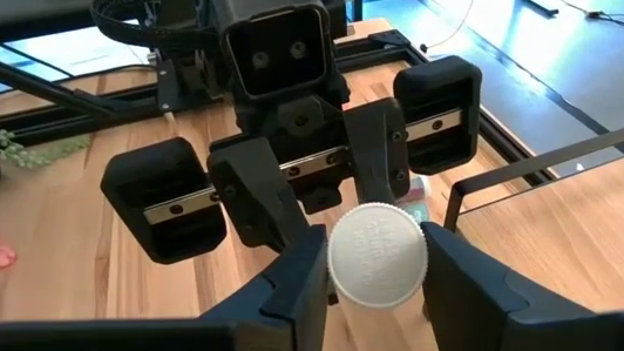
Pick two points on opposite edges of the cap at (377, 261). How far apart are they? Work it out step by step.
True size ≈ 2.6 cm
Edge pixels: (377, 203), (377, 308)
Size in pixels = 308 - 203 = 105 px
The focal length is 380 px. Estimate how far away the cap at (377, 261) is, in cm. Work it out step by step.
Depth = focal length · true size / size in pixels = 380 · 2.6 / 105 = 9.4 cm
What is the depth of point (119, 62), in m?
0.718
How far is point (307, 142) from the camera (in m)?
0.192
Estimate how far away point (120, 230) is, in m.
0.442
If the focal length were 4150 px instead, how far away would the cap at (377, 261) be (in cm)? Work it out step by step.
Depth = focal length · true size / size in pixels = 4150 · 2.6 / 105 = 102.8 cm
